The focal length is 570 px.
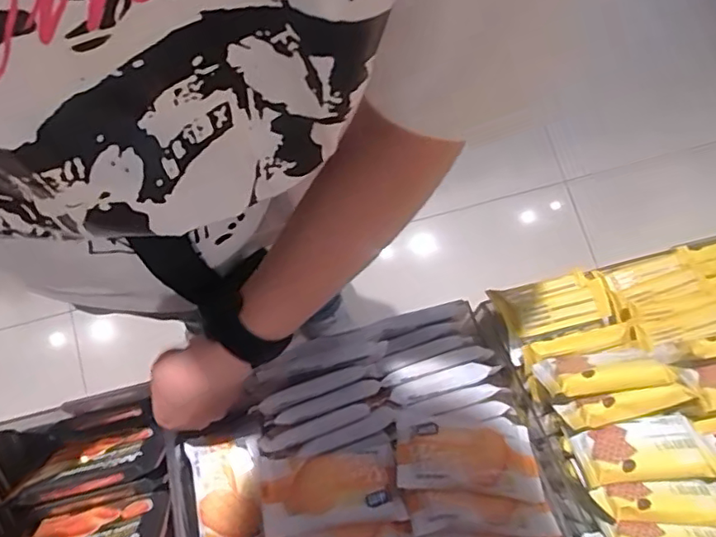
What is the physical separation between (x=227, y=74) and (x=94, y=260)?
0.687 ft

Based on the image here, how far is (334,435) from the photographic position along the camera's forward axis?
1.598ft

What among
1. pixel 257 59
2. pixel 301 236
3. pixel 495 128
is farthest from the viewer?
pixel 301 236

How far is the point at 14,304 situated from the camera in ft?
4.078

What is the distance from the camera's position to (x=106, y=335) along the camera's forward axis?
4.204ft

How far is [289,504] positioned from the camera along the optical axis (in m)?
0.441

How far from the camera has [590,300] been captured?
1.750 ft

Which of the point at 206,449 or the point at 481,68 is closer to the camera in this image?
the point at 481,68

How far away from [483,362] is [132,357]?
100.0 centimetres

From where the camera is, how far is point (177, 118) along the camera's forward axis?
0.757ft

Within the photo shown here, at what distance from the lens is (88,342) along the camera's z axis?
4.154ft

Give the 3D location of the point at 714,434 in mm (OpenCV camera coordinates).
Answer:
(276, 128, 465)

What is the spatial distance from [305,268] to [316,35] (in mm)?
172

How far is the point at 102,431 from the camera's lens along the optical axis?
0.531 meters

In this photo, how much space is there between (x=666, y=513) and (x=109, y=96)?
0.449 metres

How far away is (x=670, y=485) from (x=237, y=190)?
1.282ft

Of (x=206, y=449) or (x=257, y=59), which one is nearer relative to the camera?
(x=257, y=59)

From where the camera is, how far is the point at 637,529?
42.2 centimetres

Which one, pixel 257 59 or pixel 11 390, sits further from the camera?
pixel 11 390

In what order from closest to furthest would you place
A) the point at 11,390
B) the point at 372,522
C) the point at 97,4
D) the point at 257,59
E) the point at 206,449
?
the point at 97,4 → the point at 257,59 → the point at 372,522 → the point at 206,449 → the point at 11,390

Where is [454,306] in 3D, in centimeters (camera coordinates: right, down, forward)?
(8.9, 3.6, 54.4)

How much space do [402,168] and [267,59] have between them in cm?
10.4

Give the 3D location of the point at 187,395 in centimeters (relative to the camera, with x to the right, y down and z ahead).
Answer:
(-12.2, 9.0, 40.0)
